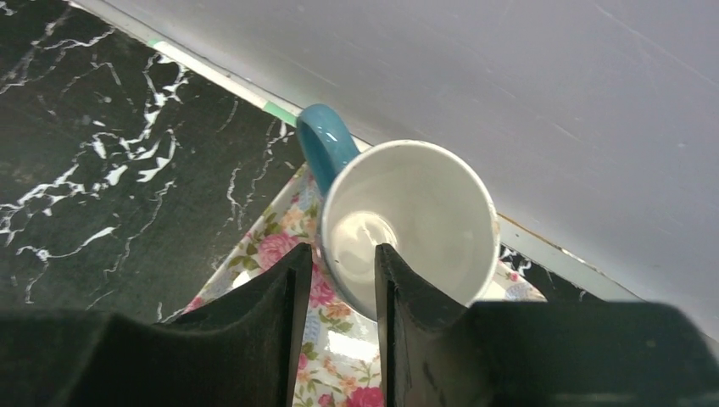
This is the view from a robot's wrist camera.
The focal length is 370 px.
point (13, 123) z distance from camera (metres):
0.223
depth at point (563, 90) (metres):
0.168
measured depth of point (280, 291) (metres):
0.093
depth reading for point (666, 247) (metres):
0.245
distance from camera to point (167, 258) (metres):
0.230
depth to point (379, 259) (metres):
0.123
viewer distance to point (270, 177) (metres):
0.254
